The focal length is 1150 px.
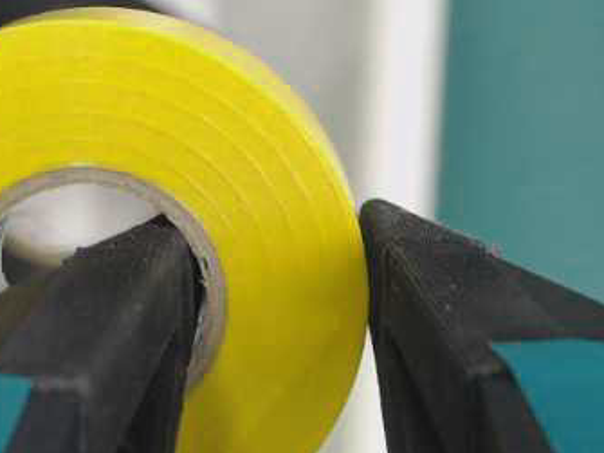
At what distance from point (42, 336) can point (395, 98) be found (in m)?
0.103

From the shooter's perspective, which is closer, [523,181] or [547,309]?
[547,309]

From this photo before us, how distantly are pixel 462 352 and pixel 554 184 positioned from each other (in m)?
0.135

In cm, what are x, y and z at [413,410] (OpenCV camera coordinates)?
(1.2, 2.0, 12.6)

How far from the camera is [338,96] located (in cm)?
21.0

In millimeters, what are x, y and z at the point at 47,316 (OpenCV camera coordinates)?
(-24, 9, 109)

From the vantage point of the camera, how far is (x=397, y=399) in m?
0.130

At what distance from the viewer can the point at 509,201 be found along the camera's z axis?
0.232 metres

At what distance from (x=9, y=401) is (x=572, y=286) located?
163mm

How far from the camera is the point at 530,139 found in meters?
0.231

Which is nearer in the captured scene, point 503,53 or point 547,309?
point 547,309

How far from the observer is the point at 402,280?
123 millimetres

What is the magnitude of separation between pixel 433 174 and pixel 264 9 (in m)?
0.047

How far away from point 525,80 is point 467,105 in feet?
0.041

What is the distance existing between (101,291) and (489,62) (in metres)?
0.133

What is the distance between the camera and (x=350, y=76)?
0.207m

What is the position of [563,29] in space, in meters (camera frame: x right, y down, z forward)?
(0.052, -0.039, 0.230)

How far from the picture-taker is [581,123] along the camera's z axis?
23.1cm

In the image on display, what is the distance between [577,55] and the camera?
230 mm

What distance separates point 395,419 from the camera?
5.13 inches
